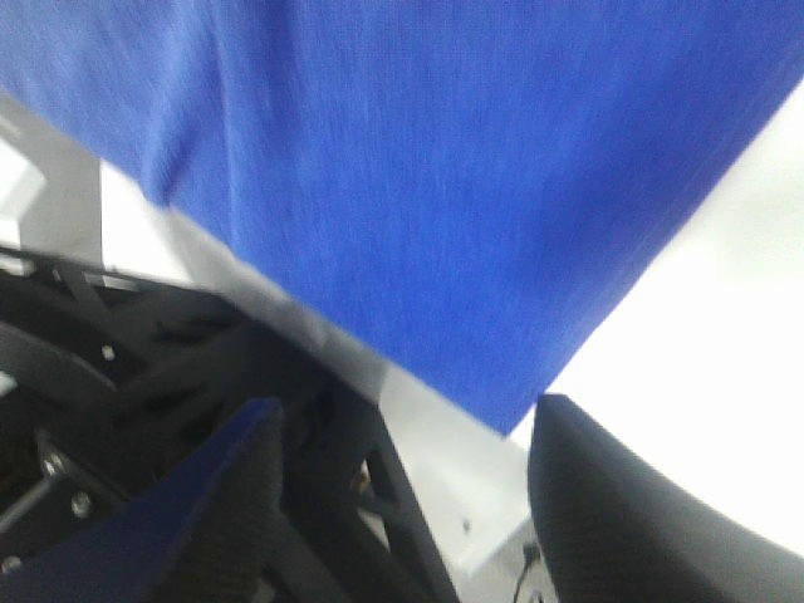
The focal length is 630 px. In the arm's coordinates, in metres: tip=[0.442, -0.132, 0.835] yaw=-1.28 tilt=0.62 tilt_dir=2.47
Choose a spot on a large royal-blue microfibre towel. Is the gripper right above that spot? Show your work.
Large royal-blue microfibre towel: at (459, 176)
Going straight down, the gripper lands at: (542, 236)
Offset right in the picture ≈ -0.027 m
Offset up in the picture ≈ 0.011 m
Picture right, in the arm's axes = (cos(yaw), sin(yaw)) = (cos(-1.28), sin(-1.28)) = (0.287, -0.958)
Picture up, in the arm's axes = (-sin(yaw), cos(yaw)) = (0.958, 0.287)
Move = offset right × picture right + offset up × picture up = -0.027 × (0.287, -0.958) + 0.011 × (0.958, 0.287) = (0.003, 0.029) m
Goal = tip + move = (0.442, -0.132) + (0.003, 0.029) = (0.445, -0.103) m
Length of the move = √(0.003² + 0.029²) = 0.029 m
Lined up (within 0.02 m)? 0.029 ≥ 0.02, so no
